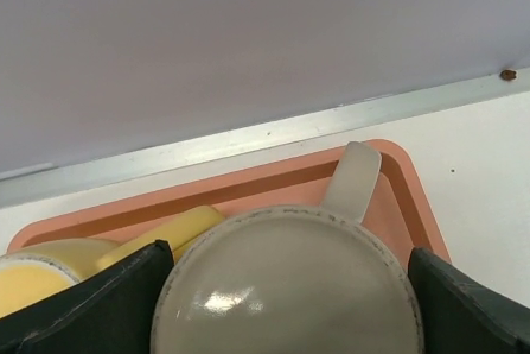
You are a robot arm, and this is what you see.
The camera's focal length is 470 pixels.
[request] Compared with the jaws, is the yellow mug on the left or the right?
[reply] left
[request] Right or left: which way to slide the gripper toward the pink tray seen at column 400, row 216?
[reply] right
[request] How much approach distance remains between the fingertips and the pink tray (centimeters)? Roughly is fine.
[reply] roughly 8 cm
